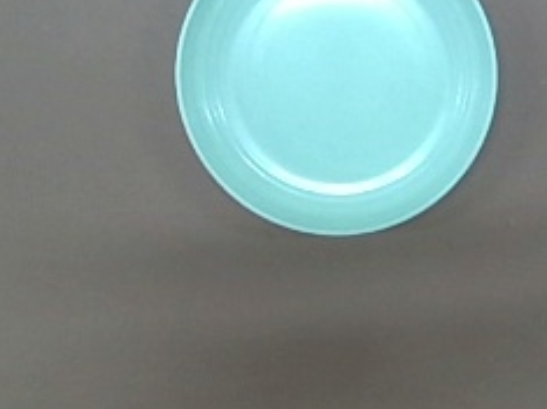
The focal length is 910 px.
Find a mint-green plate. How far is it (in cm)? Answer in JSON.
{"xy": [334, 47], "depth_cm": 57.2}
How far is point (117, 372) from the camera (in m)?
0.604
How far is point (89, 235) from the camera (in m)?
0.592
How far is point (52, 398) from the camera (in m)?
0.606
